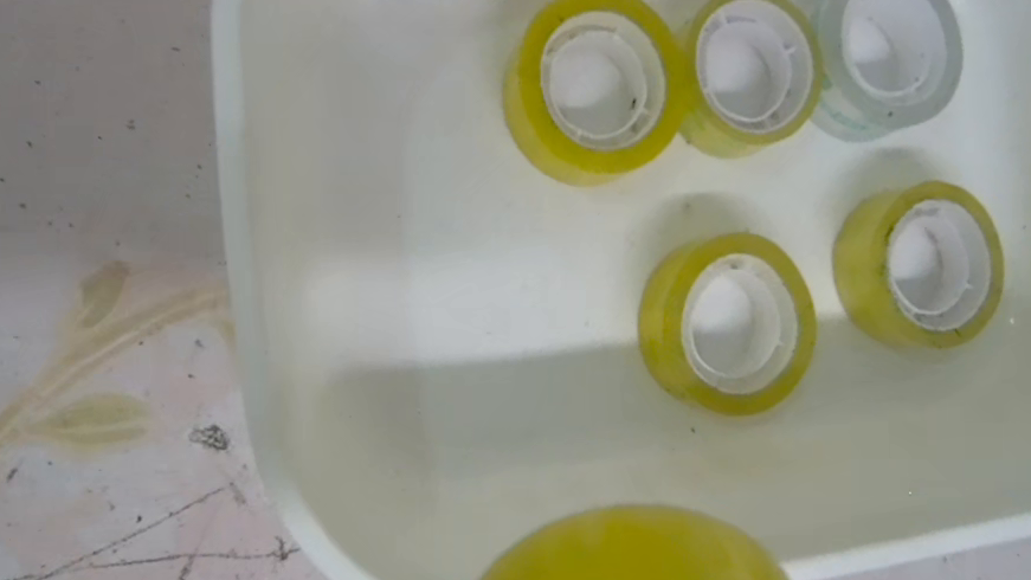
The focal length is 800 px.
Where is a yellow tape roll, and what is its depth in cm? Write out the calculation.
Location: (727, 320)
Endpoints: (639, 324), (814, 324)
Span in the image = 814 − 639 = 175 px
Real span ≈ 5.0 cm
Depth = focal length × real span ÷ span in the image = 800 × 5.0 ÷ 175 = 22.9 cm
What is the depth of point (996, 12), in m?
0.258
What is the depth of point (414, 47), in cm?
22.4
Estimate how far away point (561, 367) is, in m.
0.229
